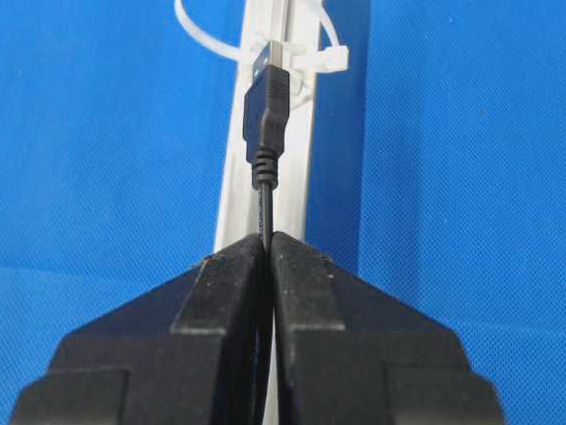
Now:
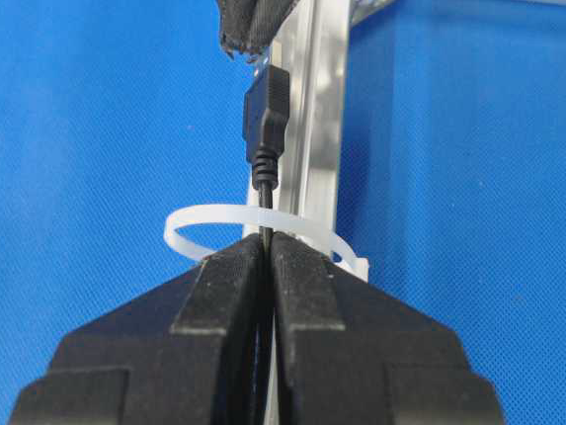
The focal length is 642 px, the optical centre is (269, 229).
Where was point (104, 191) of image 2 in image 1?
[120, 25]
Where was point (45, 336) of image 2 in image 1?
[72, 139]
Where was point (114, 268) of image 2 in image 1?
[130, 86]
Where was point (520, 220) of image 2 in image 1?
[484, 50]
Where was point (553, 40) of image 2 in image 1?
out of view
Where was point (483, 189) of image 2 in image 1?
[453, 25]
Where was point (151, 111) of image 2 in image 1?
out of view
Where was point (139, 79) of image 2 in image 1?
out of view
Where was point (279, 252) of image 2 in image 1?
on the gripper
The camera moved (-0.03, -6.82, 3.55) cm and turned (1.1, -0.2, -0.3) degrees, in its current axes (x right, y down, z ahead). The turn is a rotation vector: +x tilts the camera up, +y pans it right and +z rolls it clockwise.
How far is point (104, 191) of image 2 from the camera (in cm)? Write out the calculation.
Match in image 1: (120, 25)
Lens distortion: small
Without the rotation = (120, 25) rotated by (-1.1, 0.2, 0.3) degrees = (124, 38)
Parallax in y = 38 - 191 = -153 px
Pixels from centre = 38 - 229 = -191 px
Depth = (focal length * move down - pixels from centre * move ahead) / parallax = (642 * (-6.82) - (-191) * 3.55) / (-153) = (-4378.44 - (-678.05)) / (-153) = -3700.39 / (-153) = 24.2 cm
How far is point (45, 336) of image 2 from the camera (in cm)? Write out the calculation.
Match in image 1: (72, 139)
Lens distortion: small
Without the rotation = (72, 139) rotated by (-1.1, 0.2, 0.3) degrees = (75, 151)
Parallax in y = 151 - 336 = -185 px
Pixels from centre = 151 - 229 = -78 px
Depth = (focal length * move down - pixels from centre * move ahead) / parallax = (642 * (-6.82) - (-78) * 3.55) / (-185) = (-4378.44 - (-276.9)) / (-185) = -4101.54 / (-185) = 22.2 cm
